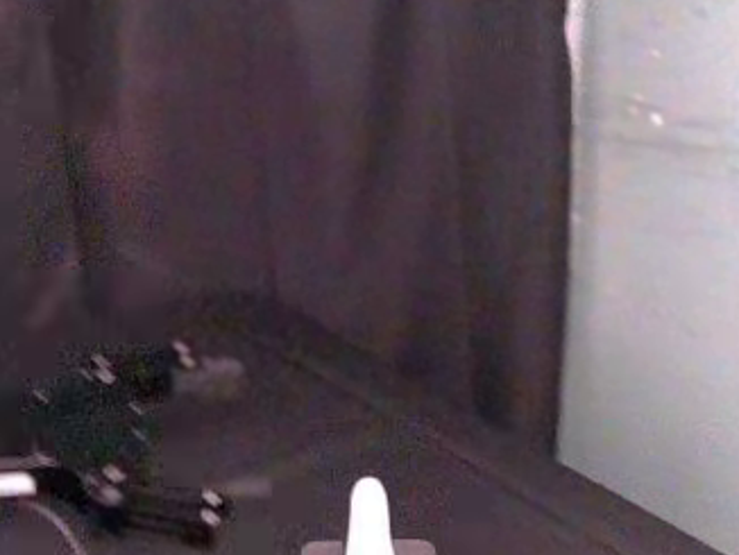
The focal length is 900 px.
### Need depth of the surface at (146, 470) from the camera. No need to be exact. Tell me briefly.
Depth: 0.39 metres.

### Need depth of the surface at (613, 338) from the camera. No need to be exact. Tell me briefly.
Depth: 0.95 metres.

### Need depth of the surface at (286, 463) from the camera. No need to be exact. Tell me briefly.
Depth: 0.61 metres.

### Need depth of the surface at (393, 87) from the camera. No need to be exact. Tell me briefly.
Depth: 0.89 metres.

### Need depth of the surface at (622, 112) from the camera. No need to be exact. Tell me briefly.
Depth: 0.88 metres.

